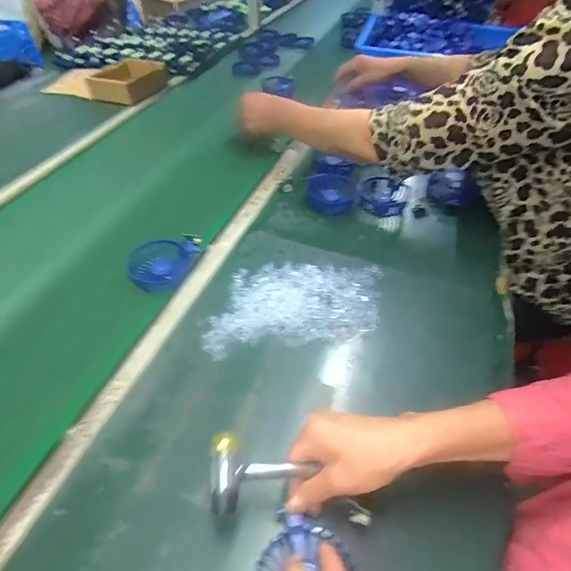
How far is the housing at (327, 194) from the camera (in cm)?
71.4
